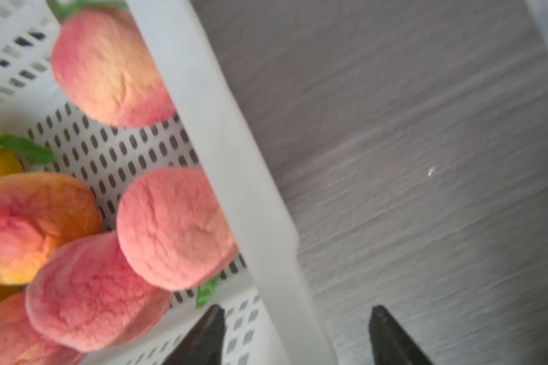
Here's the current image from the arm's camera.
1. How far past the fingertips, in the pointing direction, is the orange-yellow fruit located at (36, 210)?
Around 2.3 inches to go.
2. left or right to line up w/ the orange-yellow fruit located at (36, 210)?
For the orange-yellow fruit located at (36, 210), it's left.
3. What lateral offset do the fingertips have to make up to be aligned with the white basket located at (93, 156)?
I'd say 6.5 inches to the left.
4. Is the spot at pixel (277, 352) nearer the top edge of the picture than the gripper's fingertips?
No.
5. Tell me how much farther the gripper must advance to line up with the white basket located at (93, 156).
4.3 inches from the fingertips.
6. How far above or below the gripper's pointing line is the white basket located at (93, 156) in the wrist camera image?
Moving 0.8 inches up aligns it.
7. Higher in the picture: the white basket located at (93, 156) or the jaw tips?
The white basket located at (93, 156) is higher in the picture.
